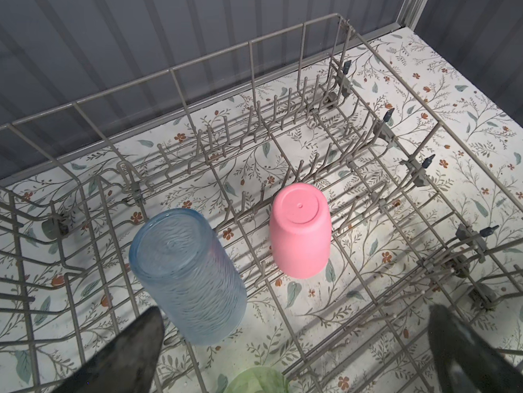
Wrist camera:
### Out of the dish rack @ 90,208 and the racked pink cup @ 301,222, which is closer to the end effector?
racked pink cup

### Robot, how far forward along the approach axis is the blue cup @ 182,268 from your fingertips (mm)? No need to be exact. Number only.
94

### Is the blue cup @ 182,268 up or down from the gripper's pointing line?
down

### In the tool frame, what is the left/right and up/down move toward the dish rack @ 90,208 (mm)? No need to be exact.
312 to the left / 148 down

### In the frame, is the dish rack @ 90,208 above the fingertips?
Yes

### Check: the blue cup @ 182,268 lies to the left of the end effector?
Yes

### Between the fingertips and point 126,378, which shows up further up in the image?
The fingertips

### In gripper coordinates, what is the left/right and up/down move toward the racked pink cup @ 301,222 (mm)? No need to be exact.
9 to the right / 79 down

